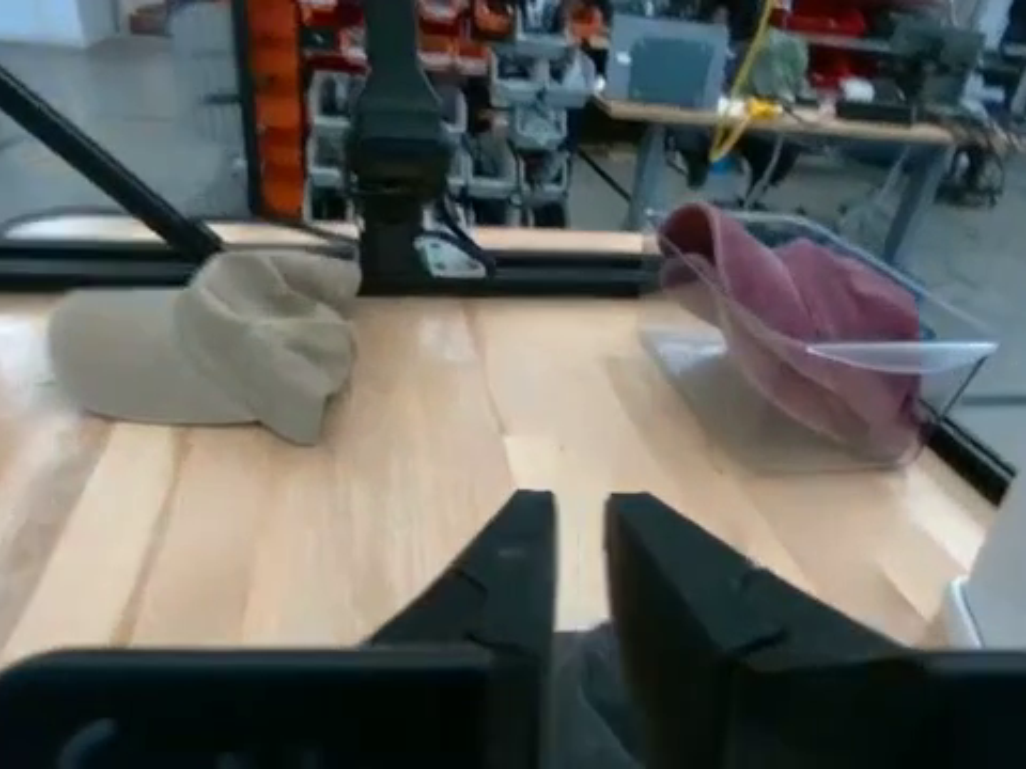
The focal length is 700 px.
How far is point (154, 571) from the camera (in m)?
0.32
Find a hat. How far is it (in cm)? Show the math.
Position in the image: (225, 351)
Edges: (52, 314), (353, 354)
Apparent size = sqrt((353 - 52)^2 + (354 - 314)^2) = 304 px
Physical size ≈ 18.3 cm
Depth = focal length * physical size / apparent size = 700 * 18.3 / 304 = 42.1 cm
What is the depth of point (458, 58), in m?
1.98
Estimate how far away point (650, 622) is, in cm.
8.2
